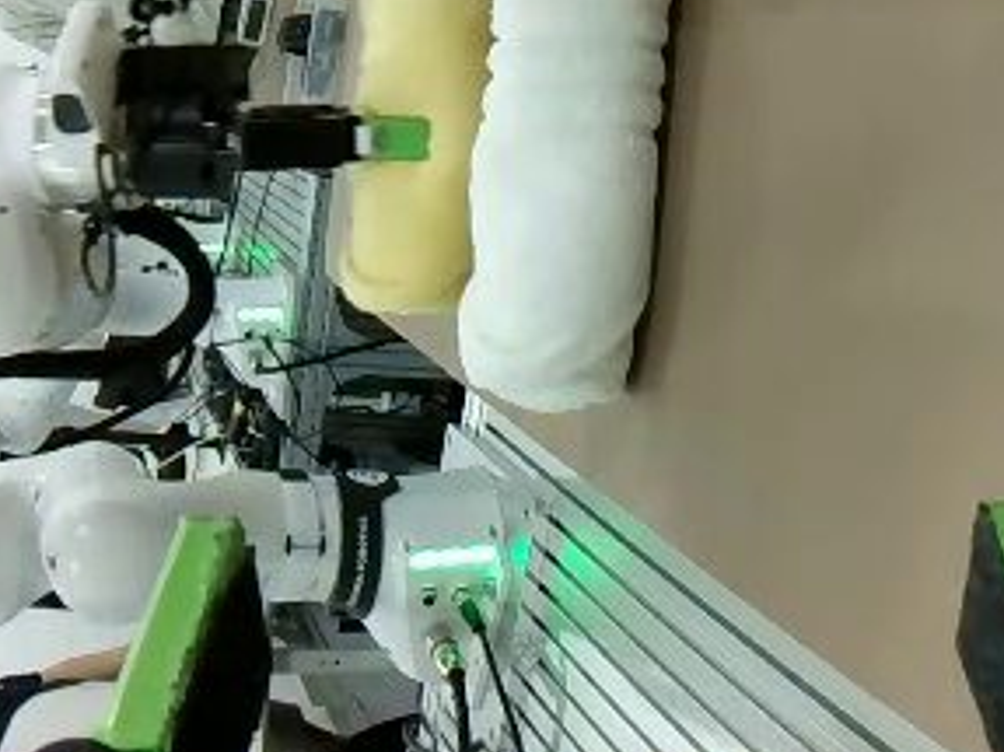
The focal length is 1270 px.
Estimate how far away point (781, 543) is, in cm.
46.7
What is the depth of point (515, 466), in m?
1.079
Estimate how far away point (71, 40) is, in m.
0.669
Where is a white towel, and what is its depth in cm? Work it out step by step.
Position in the image: (582, 15)
Edges: (474, 172), (655, 187)
Span in pixels = √((655 − 474)² + (187 − 172)²) = 182 px
Actual span ≈ 8.2 cm
Depth = focal length × actual span ÷ span in pixels = 1270 × 8.2 ÷ 182 = 57.2 cm
